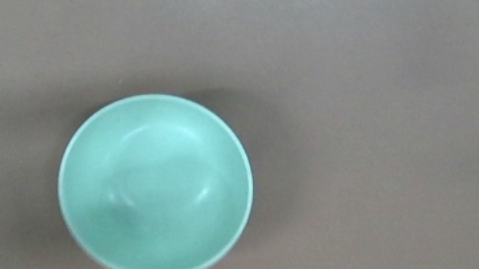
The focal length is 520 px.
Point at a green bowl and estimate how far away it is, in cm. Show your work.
Pixel: (154, 177)
Opposite edges: (59, 188), (252, 188)
Span in the image = 252 - 59 = 193 px
Real span: about 13.6 cm
Distance = focal length * real span / span in the image = 520 * 13.6 / 193 = 36.6 cm
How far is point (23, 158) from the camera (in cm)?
40.3
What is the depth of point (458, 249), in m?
0.42
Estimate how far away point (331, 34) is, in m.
0.39
